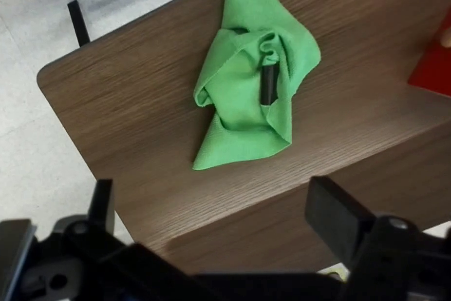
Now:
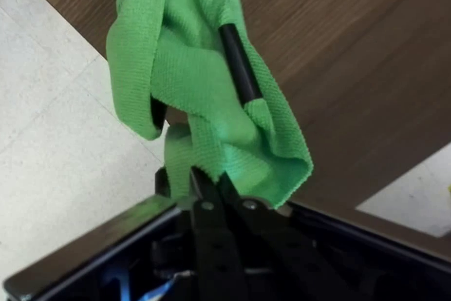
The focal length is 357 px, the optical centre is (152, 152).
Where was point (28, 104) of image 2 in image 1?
[7, 118]
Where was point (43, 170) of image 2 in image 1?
[2, 176]
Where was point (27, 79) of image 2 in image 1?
[14, 98]
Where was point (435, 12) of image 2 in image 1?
[296, 209]
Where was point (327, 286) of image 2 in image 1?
on the gripper
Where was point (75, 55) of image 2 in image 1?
hidden
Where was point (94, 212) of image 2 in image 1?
[37, 223]
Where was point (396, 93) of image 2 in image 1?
[266, 245]
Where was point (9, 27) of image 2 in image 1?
[12, 52]
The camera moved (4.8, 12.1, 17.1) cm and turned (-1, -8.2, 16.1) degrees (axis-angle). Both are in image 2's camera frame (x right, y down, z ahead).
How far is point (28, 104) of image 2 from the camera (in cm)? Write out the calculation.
In image 1: (7, 118)
Lens distortion: small
Corrected for the turn = (7, 118) rotated by (1, 8.2, -16.1) degrees = (59, 146)
Shift in y = 146 - 104 = 42 px
Pixels from centre = 146 - 152 = -6 px
Depth = (focal length * move down - pixels from centre * move ahead) / shift = (357 * 12.1 - (-6) * 17.1) / 42 = (4319.7 - (-102.6)) / 42 = 4422.3 / 42 = 105.3 cm
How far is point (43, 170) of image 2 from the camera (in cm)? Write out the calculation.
In image 1: (2, 176)
Lens distortion: small
Corrected for the turn = (2, 176) rotated by (1, 8.2, -16.1) degrees = (70, 201)
Shift in y = 201 - 170 = 31 px
Pixels from centre = 201 - 152 = 49 px
Depth = (focal length * move down - pixels from centre * move ahead) / shift = (357 * 12.1 - 49 * 17.1) / 31 = (4319.7 - 837.9) / 31 = 3481.8 / 31 = 112.3 cm
